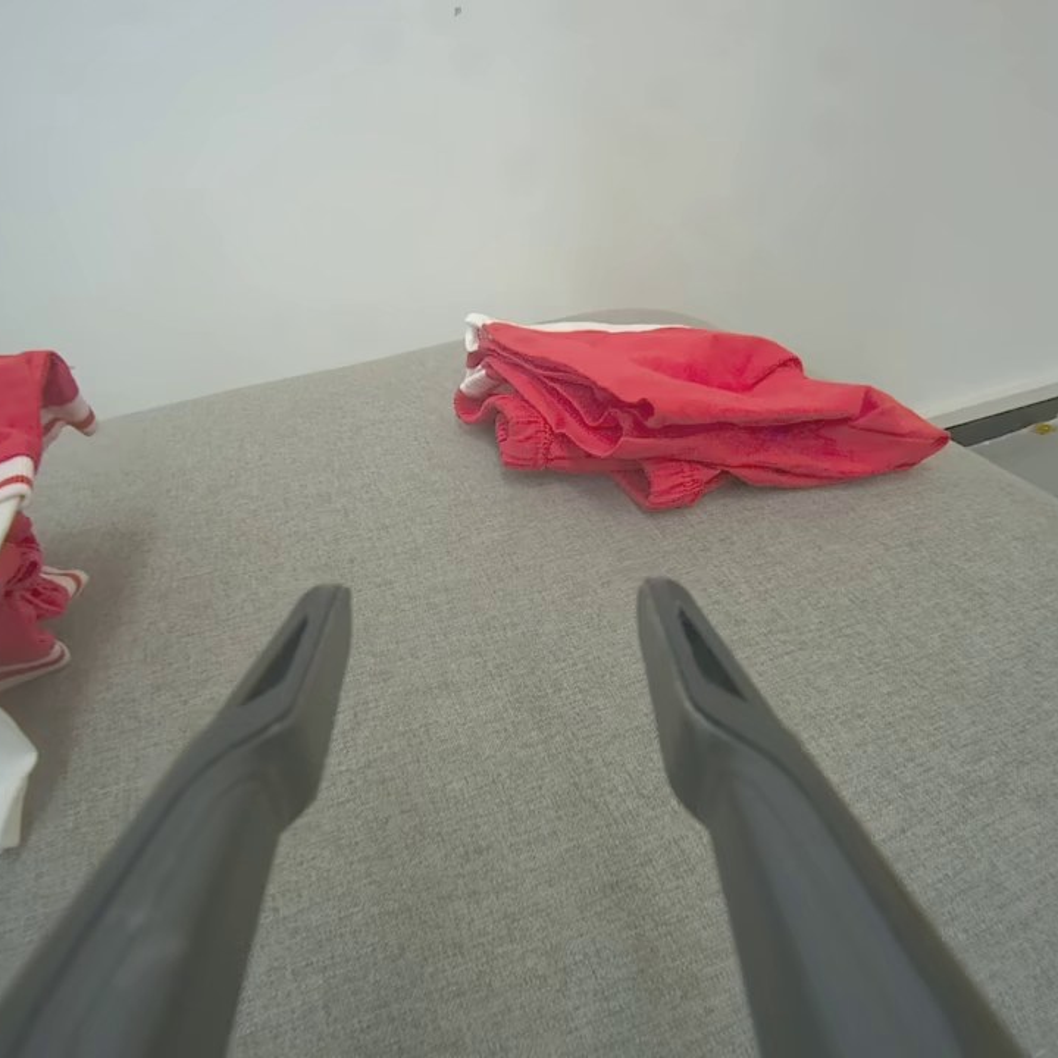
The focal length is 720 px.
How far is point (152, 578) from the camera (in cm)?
28.2
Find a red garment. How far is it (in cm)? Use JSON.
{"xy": [653, 406], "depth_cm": 26.0}
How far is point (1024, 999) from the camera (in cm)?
15.9
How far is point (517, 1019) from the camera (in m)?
0.161
